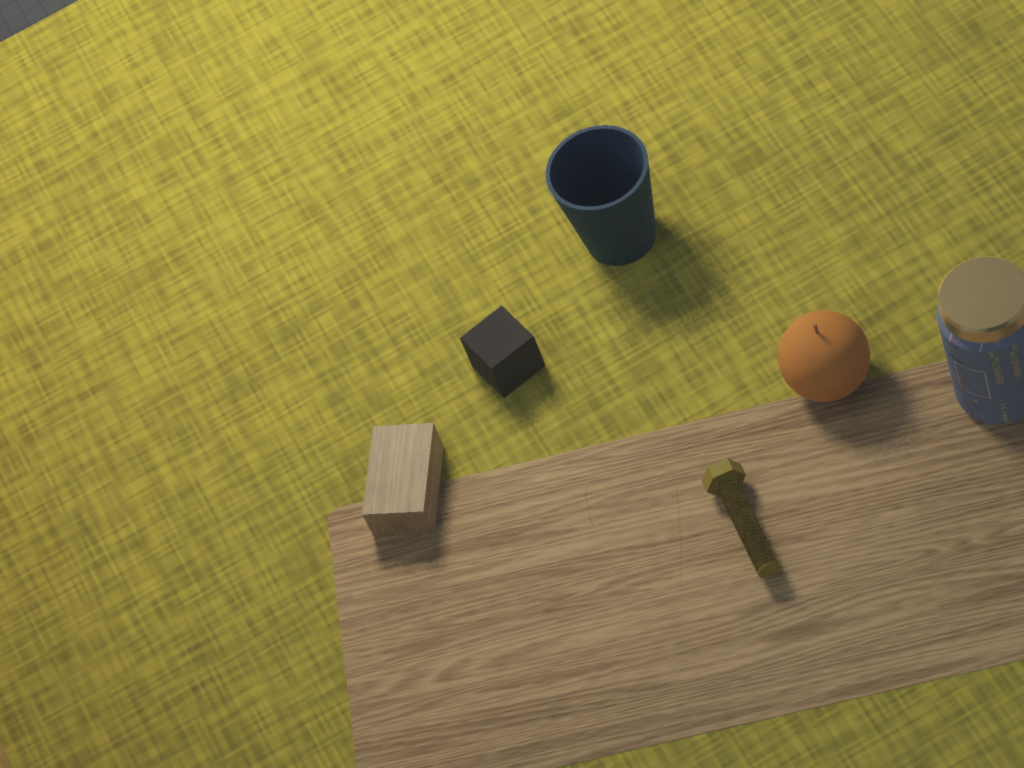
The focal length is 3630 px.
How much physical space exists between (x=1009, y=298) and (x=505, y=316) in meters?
0.372

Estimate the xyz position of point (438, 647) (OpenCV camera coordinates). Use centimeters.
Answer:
(-4.9, 17.6, 242.3)

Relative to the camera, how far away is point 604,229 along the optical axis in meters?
2.515

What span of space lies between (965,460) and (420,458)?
0.370m

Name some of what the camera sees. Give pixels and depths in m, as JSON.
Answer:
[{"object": "cup", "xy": [605, 192], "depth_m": 2.574}]

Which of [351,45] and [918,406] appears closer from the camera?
[918,406]

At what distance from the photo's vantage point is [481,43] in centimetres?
270.6

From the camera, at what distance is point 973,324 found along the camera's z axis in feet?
7.637

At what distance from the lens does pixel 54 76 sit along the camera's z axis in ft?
9.148

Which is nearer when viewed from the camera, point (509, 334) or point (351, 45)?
point (509, 334)

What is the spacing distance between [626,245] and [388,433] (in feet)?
0.709

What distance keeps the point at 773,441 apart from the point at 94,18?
2.285 ft

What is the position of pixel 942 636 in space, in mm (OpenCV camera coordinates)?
(278, 163, 2338)

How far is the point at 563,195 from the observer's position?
2538 mm

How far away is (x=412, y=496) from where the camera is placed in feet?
8.065

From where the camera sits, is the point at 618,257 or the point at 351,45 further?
the point at 351,45

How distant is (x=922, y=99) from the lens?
2.581m

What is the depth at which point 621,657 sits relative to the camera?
238.5 cm
